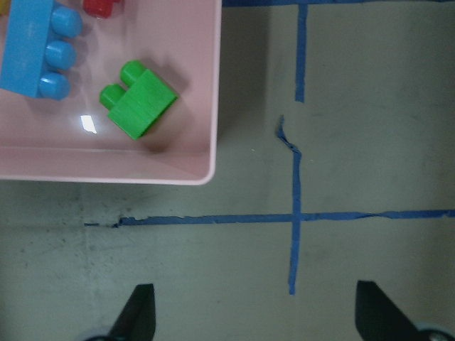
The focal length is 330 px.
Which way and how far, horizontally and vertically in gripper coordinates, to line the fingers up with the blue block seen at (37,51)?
194 mm left, 153 mm up
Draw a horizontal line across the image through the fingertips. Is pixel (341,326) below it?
yes
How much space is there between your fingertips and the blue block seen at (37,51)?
300 mm
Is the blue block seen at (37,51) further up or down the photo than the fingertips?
up
